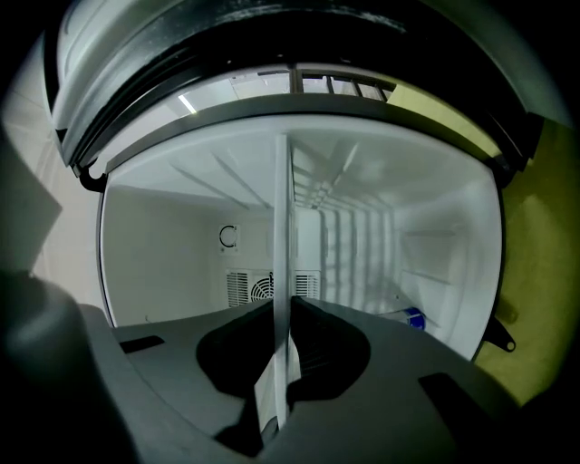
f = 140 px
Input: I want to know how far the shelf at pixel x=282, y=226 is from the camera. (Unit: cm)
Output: 8.9 cm
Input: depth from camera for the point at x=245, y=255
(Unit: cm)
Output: 27.2 cm
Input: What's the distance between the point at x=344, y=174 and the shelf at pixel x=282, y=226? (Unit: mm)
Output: 82 mm
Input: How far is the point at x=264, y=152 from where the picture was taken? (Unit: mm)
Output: 98 mm
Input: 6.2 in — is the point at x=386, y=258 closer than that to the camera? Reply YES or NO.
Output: NO
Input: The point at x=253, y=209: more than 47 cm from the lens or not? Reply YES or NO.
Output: NO
